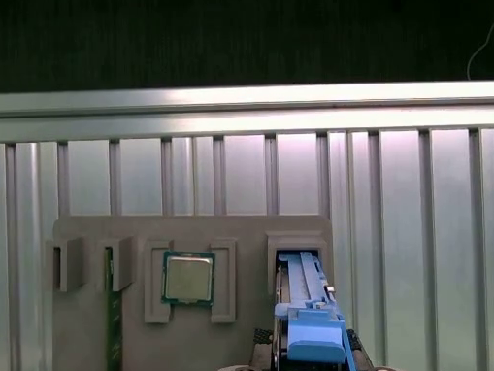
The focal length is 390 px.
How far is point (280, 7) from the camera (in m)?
1.11
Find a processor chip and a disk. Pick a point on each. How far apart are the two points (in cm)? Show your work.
Processor chip: pixel (186, 279), depth ≈ 27.1 cm
Disk: pixel (308, 330), depth ≈ 12.6 cm
Gap in the image plane ≈ 8.0 cm
Depth gap = 27.1 − 12.6 = 14.5 cm
Distance = √(gap in the image plane² + depth gap²) = √(8.0² + 14.5²) = 16.6 cm
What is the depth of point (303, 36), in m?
1.11
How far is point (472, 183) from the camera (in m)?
0.30
